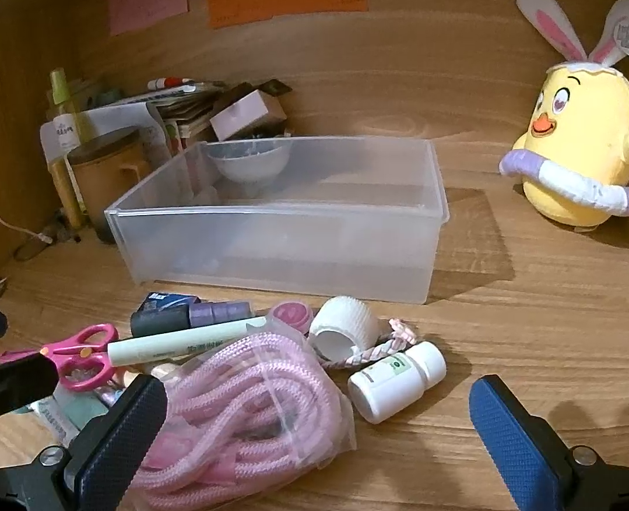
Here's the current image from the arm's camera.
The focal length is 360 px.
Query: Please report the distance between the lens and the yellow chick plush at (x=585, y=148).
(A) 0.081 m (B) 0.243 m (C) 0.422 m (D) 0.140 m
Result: (B) 0.243 m
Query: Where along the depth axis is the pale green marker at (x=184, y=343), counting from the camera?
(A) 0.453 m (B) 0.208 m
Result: (B) 0.208 m
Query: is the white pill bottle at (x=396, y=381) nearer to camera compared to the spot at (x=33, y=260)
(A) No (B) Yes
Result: (B) Yes
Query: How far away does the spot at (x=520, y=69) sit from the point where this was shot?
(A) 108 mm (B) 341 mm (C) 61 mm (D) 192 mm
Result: (B) 341 mm
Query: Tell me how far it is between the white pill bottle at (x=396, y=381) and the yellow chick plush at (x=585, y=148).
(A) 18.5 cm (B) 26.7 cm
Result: (B) 26.7 cm
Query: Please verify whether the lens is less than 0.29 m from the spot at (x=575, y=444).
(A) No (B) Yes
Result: (B) Yes
